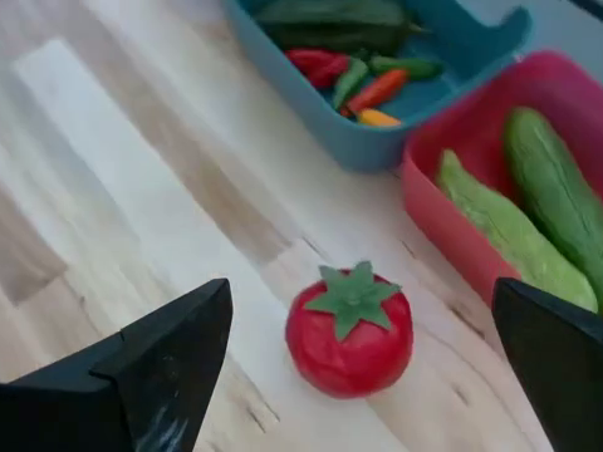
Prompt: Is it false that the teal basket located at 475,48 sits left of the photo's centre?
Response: yes

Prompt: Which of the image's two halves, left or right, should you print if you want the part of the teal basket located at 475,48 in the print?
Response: right

